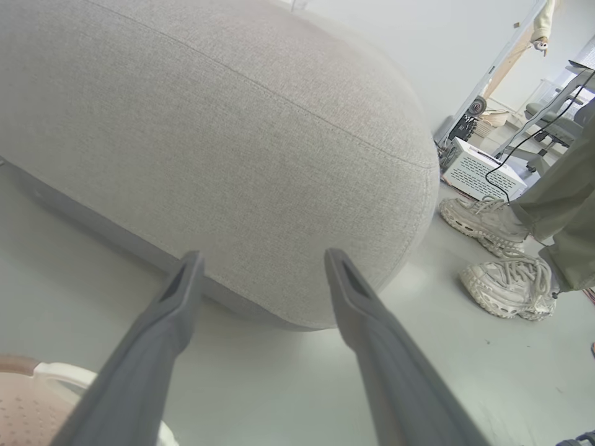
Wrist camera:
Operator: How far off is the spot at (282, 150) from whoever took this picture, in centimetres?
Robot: 27.5
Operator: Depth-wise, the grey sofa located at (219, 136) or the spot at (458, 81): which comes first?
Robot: grey sofa located at (219, 136)
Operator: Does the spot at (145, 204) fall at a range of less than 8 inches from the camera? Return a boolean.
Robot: False
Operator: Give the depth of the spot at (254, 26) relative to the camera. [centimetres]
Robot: 32.0
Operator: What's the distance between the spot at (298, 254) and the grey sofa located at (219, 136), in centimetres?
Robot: 13.8
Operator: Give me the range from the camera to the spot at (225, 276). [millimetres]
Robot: 347
